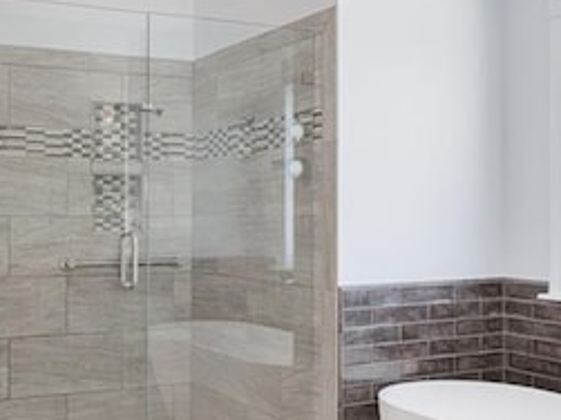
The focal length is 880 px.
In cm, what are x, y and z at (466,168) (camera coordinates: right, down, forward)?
(82, -18, 401)

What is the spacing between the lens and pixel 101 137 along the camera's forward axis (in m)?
3.68

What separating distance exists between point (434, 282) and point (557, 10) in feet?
4.14

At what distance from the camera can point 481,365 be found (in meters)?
4.01

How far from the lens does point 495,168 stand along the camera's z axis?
4.12m

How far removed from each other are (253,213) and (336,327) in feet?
2.01

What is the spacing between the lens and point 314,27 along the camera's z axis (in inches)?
149

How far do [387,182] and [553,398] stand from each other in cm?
110

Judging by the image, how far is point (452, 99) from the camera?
13.1 feet

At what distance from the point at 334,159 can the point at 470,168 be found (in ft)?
2.38

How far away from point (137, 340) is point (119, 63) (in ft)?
3.87

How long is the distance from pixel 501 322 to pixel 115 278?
177 cm

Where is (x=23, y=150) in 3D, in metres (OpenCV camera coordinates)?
(-1.07, -0.24, 3.59)

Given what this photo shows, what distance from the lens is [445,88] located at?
3958 millimetres

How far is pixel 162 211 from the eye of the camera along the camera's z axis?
145 inches

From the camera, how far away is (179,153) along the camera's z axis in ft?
12.2

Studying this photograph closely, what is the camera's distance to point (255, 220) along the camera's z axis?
12.5 feet

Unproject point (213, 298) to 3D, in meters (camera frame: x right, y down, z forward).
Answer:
(-0.29, 0.38, 3.79)
